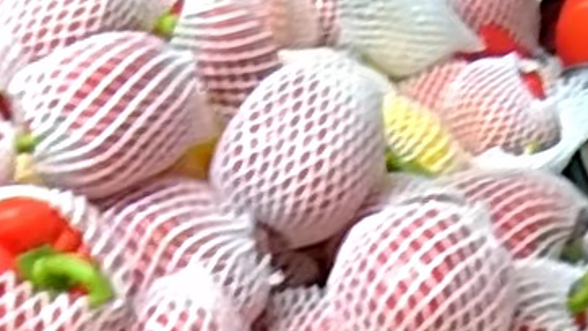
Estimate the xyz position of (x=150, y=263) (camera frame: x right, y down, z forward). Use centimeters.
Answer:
(-8.0, 5.5, 58.1)

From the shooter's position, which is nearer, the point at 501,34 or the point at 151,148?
the point at 151,148

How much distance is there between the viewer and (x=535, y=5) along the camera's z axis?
3.492 ft

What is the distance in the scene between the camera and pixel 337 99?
2.001 feet

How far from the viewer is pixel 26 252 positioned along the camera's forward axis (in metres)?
0.52

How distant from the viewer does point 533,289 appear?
1.978 ft

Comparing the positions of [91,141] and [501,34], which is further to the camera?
[501,34]

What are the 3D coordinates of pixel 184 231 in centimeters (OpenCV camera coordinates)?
(-6.3, 3.8, 59.1)

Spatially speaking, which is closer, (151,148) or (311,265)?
(151,148)

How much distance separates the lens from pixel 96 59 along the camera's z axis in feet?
1.93

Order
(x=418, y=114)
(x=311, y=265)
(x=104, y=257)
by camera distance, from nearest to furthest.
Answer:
(x=104, y=257), (x=311, y=265), (x=418, y=114)

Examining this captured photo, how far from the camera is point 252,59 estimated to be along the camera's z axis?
710 millimetres

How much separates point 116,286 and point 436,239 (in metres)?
0.17

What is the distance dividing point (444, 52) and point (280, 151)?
0.38 m

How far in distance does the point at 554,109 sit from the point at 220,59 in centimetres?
27.5

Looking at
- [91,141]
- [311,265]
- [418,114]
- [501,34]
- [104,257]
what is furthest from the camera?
[501,34]

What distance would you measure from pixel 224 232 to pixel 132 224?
0.06 meters

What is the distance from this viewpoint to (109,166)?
1.918 feet

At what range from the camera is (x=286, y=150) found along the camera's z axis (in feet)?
1.97

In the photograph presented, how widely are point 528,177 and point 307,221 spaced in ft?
0.59

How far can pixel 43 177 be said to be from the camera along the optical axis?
59.4cm

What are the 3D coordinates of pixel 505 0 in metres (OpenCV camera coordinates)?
(0.211, -0.164, 1.015)

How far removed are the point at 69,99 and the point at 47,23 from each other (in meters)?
0.11
